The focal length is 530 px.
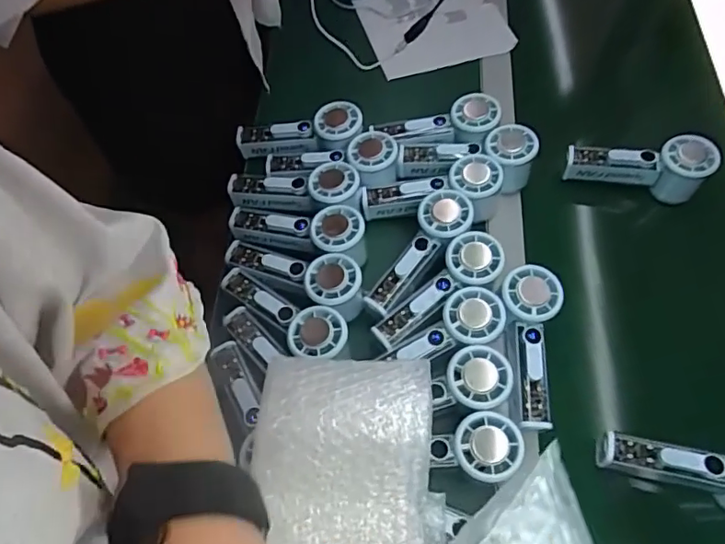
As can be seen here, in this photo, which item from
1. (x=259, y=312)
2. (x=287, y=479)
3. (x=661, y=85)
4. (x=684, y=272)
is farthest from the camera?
(x=661, y=85)

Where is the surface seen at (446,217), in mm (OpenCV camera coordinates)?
(88, -57, 559)

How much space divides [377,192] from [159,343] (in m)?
0.40

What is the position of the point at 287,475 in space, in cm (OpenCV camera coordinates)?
(-5.4, 14.6, 37.2)

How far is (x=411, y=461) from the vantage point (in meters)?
0.38

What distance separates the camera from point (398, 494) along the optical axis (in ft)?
1.24

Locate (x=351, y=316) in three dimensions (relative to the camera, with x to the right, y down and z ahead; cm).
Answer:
(-1.2, 4.7, 55.8)

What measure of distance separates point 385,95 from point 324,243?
0.32 metres

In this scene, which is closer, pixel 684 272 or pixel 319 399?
pixel 319 399

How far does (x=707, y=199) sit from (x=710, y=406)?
30.2cm

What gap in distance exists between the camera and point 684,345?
2.446ft

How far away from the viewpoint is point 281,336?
1.680 ft

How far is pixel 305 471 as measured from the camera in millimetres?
375

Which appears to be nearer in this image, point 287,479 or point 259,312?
point 287,479

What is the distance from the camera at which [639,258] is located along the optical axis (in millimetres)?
727

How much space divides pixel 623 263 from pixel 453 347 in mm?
376

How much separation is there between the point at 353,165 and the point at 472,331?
0.747 feet

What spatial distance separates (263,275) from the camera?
0.56 m

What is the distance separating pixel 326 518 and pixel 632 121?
1.11 m

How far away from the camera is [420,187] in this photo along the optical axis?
58.7cm

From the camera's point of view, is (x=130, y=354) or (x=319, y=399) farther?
(x=319, y=399)

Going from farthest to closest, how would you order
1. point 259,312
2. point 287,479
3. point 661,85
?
point 661,85 → point 259,312 → point 287,479

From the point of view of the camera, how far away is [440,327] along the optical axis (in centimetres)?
51.0
